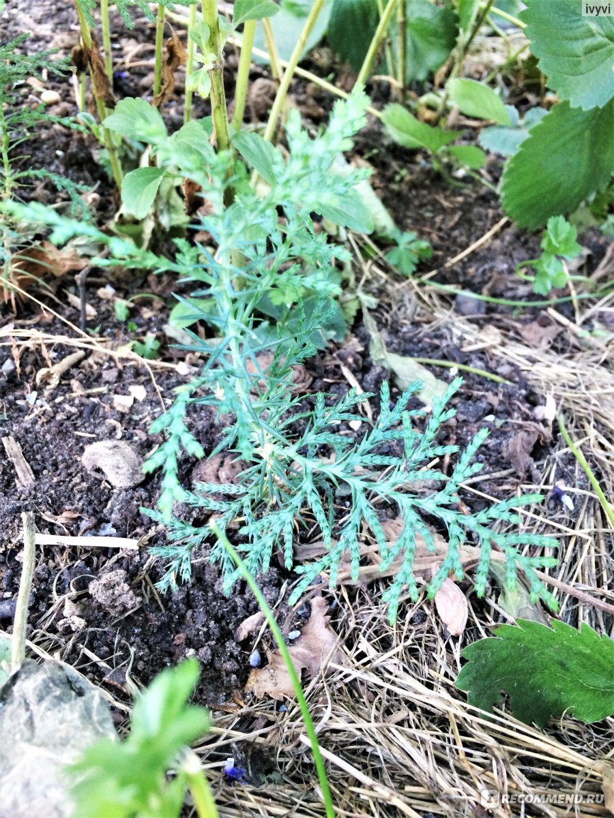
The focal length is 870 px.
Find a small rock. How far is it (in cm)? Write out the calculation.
Position in the image: (114, 463)
Edge pixels: (85, 449), (144, 477)
Span in pixels = sqrt((144 - 85)^2 + (477 - 449)^2) = 65 px
Actual span ≈ 2.3 cm
Depth = focal length * actual span / span in pixels = 870 * 2.3 / 65 = 30.8 cm
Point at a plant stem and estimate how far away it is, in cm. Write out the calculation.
Position in the image: (24, 592)
Edge pixels: (13, 671), (30, 511)
Span in pixels = sqrt((30 - 13)^2 + (671 - 511)^2) = 161 px
Actual span ≈ 4.6 cm
Depth = focal length * actual span / span in pixels = 870 * 4.6 / 161 = 24.9 cm
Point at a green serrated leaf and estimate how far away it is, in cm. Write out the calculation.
Position in the image: (414, 130)
Edge pixels: (381, 115), (447, 143)
Span in pixels = sqrt((447 - 381)^2 + (143 - 115)^2) = 72 px
Actual span ≈ 3.3 cm
Depth = focal length * actual span / span in pixels = 870 * 3.3 / 72 = 39.9 cm
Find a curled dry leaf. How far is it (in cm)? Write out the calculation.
Position in the image: (300, 656)
Edge pixels: (258, 697), (329, 617)
Span in pixels = sqrt((329 - 258)^2 + (697 - 617)^2) = 107 px
Actual span ≈ 3.4 cm
Depth = focal length * actual span / span in pixels = 870 * 3.4 / 107 = 27.6 cm
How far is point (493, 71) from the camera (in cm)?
49.8
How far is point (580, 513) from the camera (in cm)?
31.8
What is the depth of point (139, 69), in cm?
43.0
